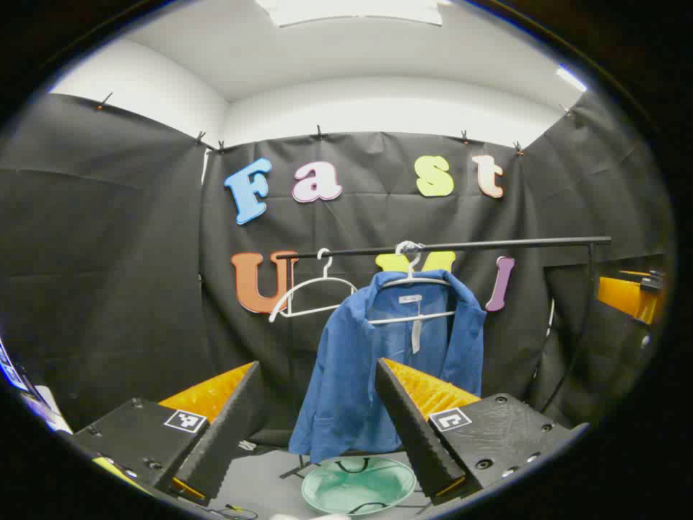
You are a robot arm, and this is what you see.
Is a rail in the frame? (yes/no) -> yes
